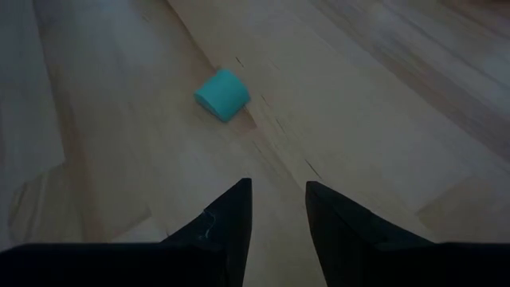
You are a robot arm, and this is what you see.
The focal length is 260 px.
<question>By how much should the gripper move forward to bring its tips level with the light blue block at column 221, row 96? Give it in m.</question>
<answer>~0.096 meters</answer>
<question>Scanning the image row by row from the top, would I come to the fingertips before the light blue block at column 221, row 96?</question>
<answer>no</answer>
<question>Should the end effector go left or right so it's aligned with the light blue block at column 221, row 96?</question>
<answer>left</answer>
